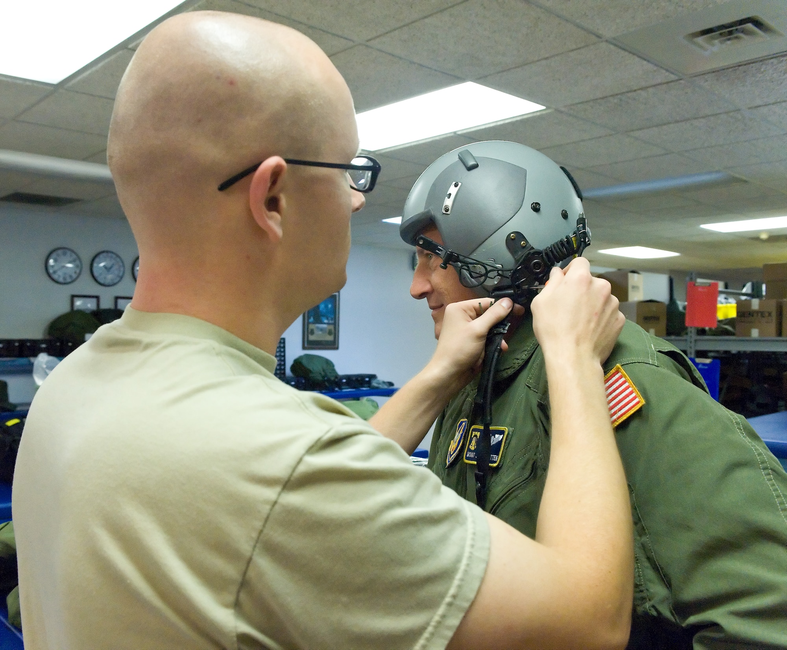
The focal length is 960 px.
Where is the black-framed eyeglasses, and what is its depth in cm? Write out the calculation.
Location: (355, 172)
Edges: (218, 186), (381, 168)
Span in the image = √((381 − 218)² + (186 − 168)²) = 164 px
Physical span ≈ 14.5 cm
Distance = focal length × physical span / span in the image = 960 × 14.5 / 164 = 84.9 cm
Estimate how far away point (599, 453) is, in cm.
81.7
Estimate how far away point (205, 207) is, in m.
0.78
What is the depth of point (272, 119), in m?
0.77
